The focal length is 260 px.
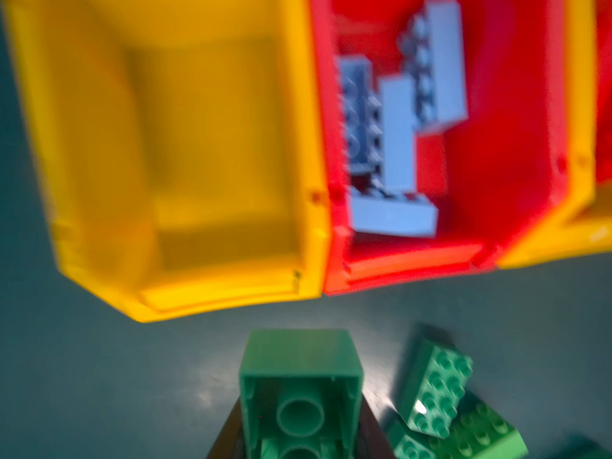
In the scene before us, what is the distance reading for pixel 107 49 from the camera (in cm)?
15.5

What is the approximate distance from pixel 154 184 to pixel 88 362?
141 mm

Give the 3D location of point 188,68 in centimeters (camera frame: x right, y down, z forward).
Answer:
(-8.5, -10.8, 18.9)

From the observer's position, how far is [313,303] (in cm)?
20.8

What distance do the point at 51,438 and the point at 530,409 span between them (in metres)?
0.408

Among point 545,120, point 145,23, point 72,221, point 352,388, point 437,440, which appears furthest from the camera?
point 437,440

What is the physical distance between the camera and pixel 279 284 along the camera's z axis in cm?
15.7

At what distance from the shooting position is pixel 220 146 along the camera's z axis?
19.4cm

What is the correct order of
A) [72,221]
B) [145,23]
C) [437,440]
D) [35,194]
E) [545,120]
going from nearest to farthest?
[72,221] < [545,120] < [145,23] < [35,194] < [437,440]

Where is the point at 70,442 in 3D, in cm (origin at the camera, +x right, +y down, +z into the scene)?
(-19.0, 16.0, 19.5)

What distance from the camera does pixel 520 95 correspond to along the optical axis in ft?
0.490

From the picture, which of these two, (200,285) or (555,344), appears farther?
(555,344)

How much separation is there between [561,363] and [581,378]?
0.025 m

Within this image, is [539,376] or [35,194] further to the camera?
[539,376]

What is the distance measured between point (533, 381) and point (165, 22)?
38.7cm

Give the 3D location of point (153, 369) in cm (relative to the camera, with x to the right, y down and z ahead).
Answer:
(-12.1, 10.4, 19.9)

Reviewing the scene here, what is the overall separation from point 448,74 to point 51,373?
1.147 feet

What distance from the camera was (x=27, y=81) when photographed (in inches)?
4.19

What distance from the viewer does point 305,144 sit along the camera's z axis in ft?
0.397

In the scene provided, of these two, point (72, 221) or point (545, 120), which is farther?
point (545, 120)

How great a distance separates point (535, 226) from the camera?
0.150m

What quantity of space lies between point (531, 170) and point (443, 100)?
0.209 ft

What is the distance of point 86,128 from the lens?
0.419 ft
